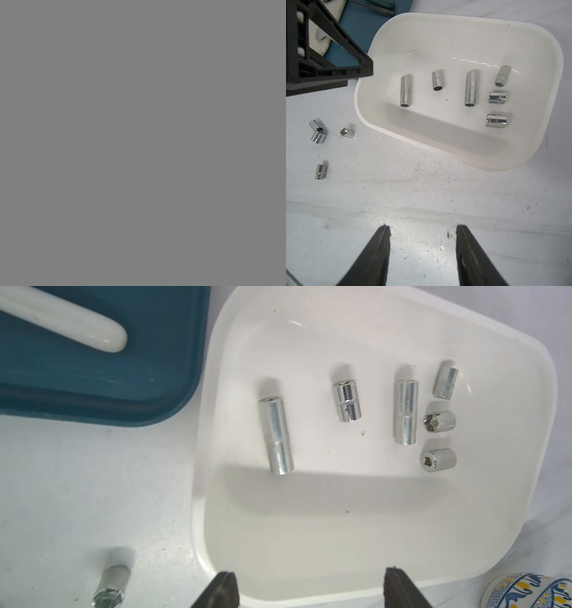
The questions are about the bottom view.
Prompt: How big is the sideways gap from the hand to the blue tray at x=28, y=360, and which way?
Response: Left by 5.3in.

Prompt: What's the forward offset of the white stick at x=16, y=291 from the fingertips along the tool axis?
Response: 2.7in.

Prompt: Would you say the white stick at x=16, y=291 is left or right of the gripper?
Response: Left.

